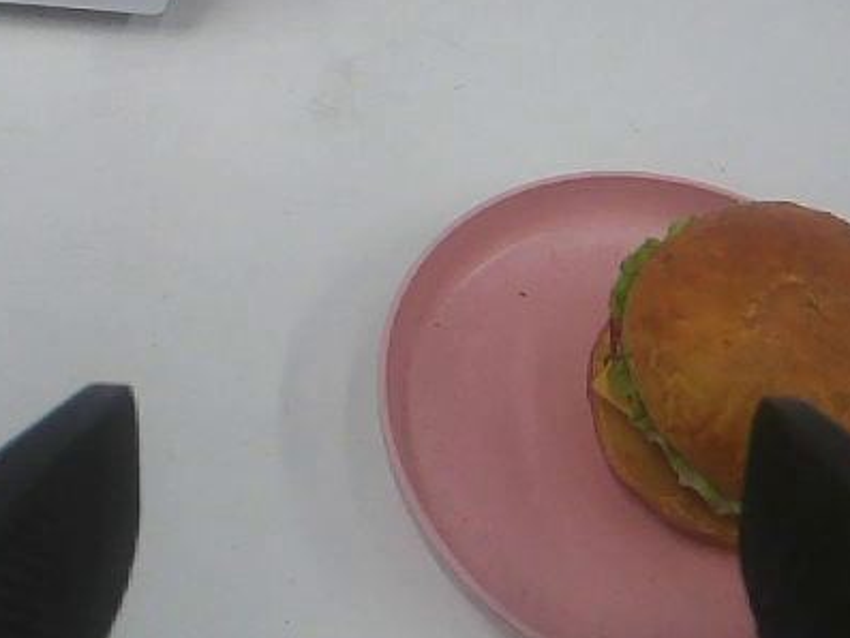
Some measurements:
Question: How far away from the fingertips is the burger at pixel (x=776, y=356)? [inches] A rough figure will do. Answer in a sentence.
Answer: The burger at pixel (x=776, y=356) is 8 inches away.

Question: How far is it, along the gripper's heading, from the fingertips to the pink plate at pixel (x=497, y=418)? [inches] A rough figure will do. Tell me briefly.
Answer: Approx. 9 inches.

